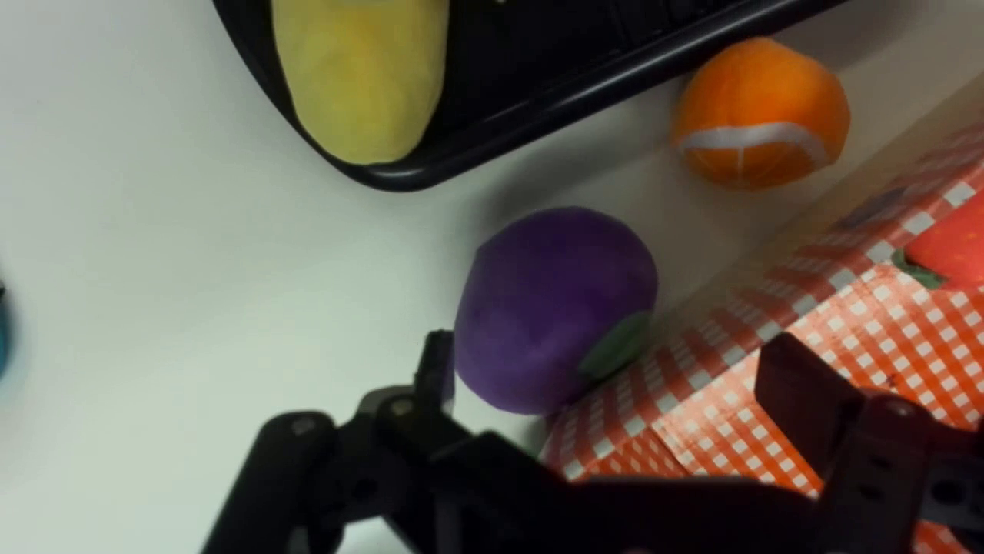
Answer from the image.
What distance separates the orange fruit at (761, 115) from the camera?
From the lens, the orange fruit at (761, 115) is about 0.175 metres away.
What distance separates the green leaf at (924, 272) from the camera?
From the lens, the green leaf at (924, 272) is about 0.202 metres away.
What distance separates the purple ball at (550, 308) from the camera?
From the lens, the purple ball at (550, 308) is about 0.185 metres away.
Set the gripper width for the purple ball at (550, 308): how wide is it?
The purple ball at (550, 308) has a width of 0.065 metres.
